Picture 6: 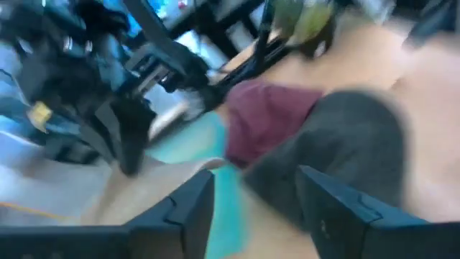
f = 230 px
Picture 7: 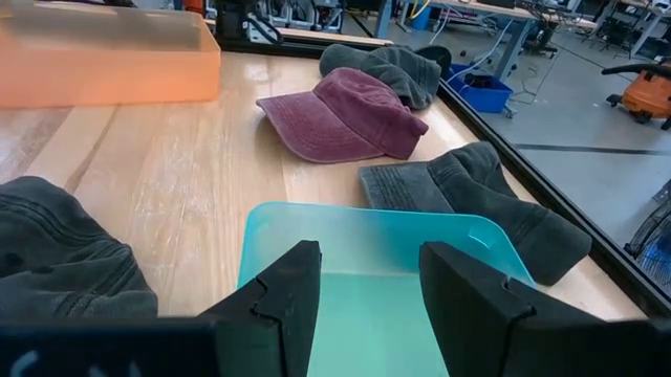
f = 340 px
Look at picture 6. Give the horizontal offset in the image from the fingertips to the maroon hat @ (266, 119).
Right 4.5 centimeters
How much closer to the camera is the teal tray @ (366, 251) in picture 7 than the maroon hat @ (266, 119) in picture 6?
11.4 centimeters
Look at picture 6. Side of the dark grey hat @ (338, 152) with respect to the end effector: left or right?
Right
